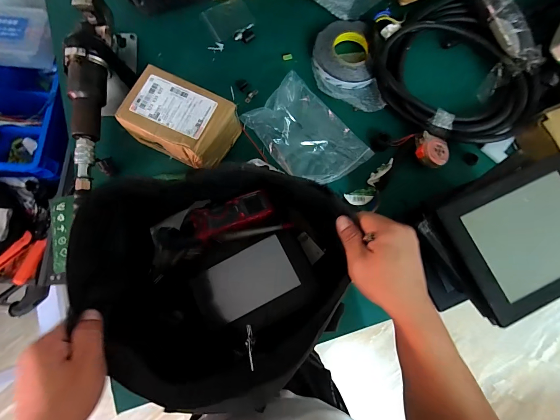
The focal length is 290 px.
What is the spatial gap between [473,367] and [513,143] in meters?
1.15

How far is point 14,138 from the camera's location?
0.70 metres

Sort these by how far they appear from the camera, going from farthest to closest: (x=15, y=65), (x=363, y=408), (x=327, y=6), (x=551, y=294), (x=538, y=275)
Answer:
1. (x=363, y=408)
2. (x=15, y=65)
3. (x=327, y=6)
4. (x=538, y=275)
5. (x=551, y=294)

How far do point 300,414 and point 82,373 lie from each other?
269 millimetres

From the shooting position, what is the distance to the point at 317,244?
488mm

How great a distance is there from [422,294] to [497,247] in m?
0.31

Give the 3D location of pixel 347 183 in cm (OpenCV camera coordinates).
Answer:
(13.2, -5.1, 55.2)

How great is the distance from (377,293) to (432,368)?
82 millimetres

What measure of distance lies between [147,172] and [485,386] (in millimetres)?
1591

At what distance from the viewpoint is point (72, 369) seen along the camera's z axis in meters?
0.25

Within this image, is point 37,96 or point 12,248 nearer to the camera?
point 12,248

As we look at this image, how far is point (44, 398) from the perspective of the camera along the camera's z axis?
237mm

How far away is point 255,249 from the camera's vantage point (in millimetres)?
763

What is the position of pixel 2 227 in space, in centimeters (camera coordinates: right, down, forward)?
(-61.9, 4.0, 63.5)

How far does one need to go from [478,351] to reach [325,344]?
2.220 feet

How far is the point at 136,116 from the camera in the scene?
18.63 inches

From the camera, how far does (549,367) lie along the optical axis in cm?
127.2

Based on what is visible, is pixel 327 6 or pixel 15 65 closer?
pixel 327 6

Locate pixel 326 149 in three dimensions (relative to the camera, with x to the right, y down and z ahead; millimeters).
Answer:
(93, -120, 566)

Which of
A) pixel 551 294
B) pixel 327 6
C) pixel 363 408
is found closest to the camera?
pixel 551 294

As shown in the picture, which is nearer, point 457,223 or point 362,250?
point 362,250

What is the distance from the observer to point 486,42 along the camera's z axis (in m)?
0.59

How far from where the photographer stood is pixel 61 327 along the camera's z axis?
271mm
